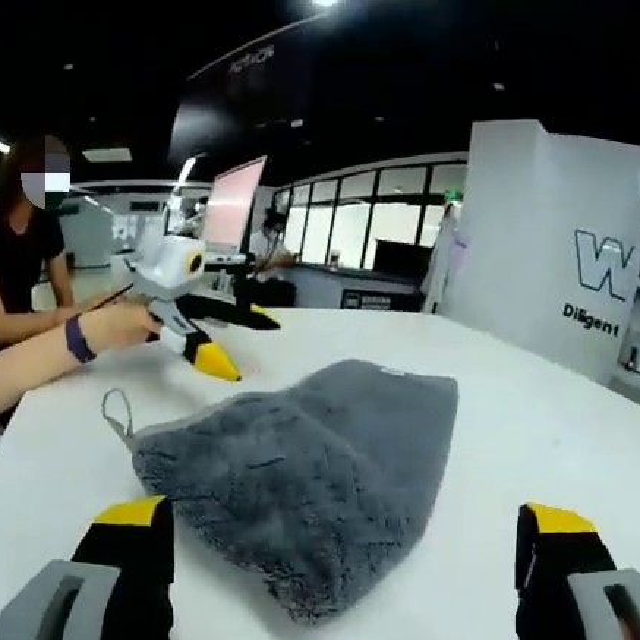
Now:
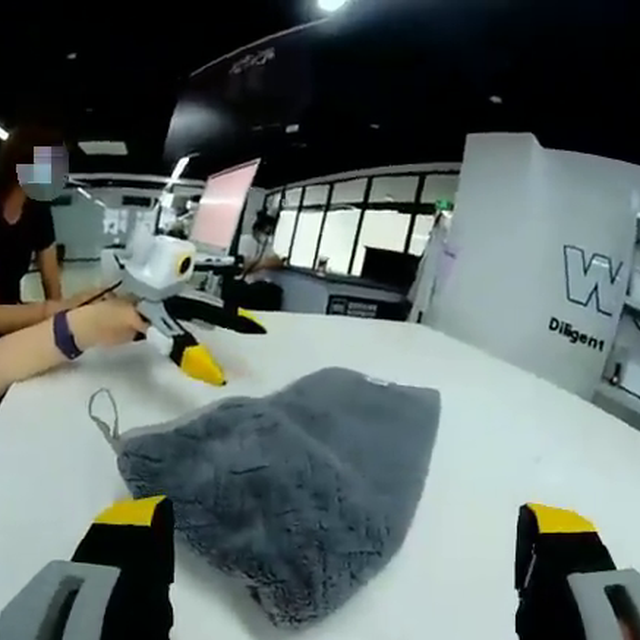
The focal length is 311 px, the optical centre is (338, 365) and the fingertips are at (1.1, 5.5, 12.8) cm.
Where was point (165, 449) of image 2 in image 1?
[179, 447]
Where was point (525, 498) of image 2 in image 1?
[530, 493]
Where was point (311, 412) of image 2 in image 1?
[327, 405]
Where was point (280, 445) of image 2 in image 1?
[297, 439]
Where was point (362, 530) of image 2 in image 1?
[381, 521]
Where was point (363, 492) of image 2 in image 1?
[382, 483]
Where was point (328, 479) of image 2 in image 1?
[345, 470]
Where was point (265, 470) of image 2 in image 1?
[281, 463]
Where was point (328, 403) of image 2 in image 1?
[345, 395]
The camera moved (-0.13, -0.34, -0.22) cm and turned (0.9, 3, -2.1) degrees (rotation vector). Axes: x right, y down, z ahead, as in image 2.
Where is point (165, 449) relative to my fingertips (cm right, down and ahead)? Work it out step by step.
Match in image 1: (179, 447)
Lens distortion: too large to triangulate
Depth ~ 15.7 cm
Right of the camera ~ -10.1 cm
Down from the camera ~ 4.9 cm
Offset = (right, down, depth) - fingertips = (-10.1, 4.9, 15.7) - (1.1, 5.5, 12.8) = (-11.2, -0.6, 2.9) cm
If I closed now, would that point be between the fingertips? no
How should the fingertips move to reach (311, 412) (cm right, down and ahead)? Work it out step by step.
Match in image 1: (327, 405)
Lens distortion: small
Without the rotation = (327, 405) rotated by (-0.9, -3, 2.1) degrees = (309, 409)
Disparity in y = 409 - 412 = -3 px, too small to triangulate
Depth ~ 30.4 cm
Right of the camera = (x - centre x) * depth / focal length = (311 - 338) * 30.4 / 311 = -2.6 cm
Down from the camera = (y - centre y) * depth / focal length = (412 - 365) * 30.4 / 311 = 4.6 cm
Offset = (right, down, depth) - fingertips = (-2.6, 4.6, 30.4) - (1.1, 5.5, 12.8) = (-3.7, -0.9, 17.6) cm
If I closed now, would that point be between the fingertips? no
